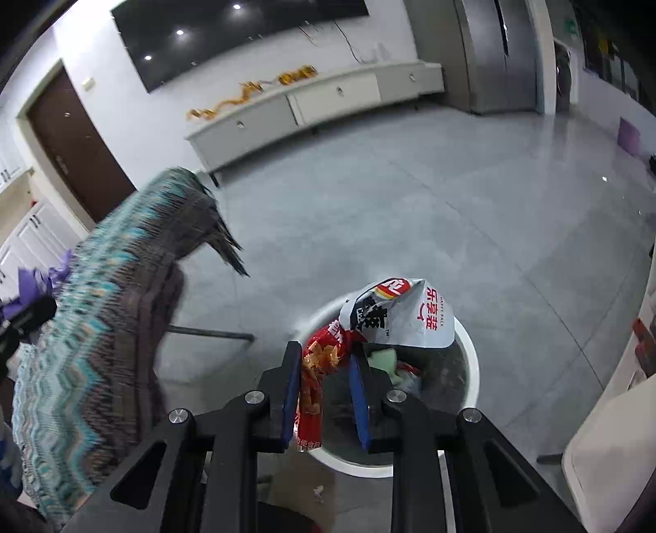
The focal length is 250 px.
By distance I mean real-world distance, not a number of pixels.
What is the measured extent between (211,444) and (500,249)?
813mm

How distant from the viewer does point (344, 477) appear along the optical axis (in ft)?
1.334

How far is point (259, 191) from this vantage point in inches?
46.99

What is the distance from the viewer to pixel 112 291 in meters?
0.172

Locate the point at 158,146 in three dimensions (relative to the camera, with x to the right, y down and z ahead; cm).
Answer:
(-114.7, -96.4, 127.2)

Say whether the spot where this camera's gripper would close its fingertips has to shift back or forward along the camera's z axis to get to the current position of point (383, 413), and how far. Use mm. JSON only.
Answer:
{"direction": "back", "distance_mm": 58}

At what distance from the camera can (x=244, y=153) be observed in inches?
52.23

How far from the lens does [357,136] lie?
1.310 meters

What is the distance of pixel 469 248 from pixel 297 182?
0.828 metres

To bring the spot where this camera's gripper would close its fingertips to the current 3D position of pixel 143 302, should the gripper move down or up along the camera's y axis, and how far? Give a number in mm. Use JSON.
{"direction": "up", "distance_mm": 22}

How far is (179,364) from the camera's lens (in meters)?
0.685

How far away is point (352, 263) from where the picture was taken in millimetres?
740

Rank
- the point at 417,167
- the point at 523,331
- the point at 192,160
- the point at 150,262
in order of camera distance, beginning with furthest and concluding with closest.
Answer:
the point at 192,160
the point at 417,167
the point at 523,331
the point at 150,262

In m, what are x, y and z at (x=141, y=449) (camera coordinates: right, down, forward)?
(-0.051, 0.046, 0.045)

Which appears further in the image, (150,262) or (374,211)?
(374,211)

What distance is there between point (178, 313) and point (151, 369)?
2.520ft

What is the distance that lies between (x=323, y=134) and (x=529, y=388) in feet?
5.586

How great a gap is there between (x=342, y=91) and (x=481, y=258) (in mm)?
1310

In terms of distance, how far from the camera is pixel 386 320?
3.95 inches

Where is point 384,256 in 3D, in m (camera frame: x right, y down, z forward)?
(0.179, -0.086, 0.724)

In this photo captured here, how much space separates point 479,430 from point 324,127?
6.010 ft

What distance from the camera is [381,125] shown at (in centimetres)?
134.7

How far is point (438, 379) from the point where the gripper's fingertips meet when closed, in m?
0.283

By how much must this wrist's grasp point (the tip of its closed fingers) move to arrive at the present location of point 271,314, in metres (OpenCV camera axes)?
(-0.151, 0.046, 0.578)

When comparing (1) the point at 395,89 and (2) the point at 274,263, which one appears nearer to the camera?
(2) the point at 274,263

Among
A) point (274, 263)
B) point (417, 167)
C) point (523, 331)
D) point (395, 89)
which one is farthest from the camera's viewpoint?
point (395, 89)

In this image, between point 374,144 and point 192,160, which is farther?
point 192,160
